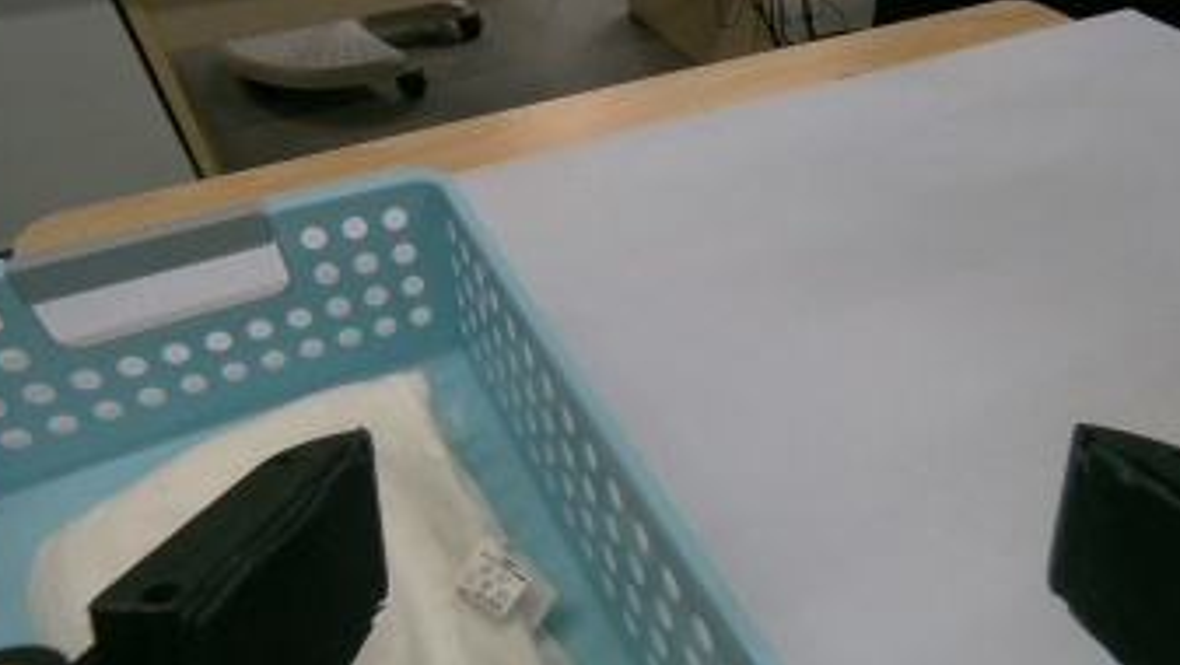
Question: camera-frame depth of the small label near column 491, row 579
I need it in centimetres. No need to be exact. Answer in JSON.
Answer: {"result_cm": 23}

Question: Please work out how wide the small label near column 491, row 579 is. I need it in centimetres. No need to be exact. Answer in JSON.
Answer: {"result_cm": 2}

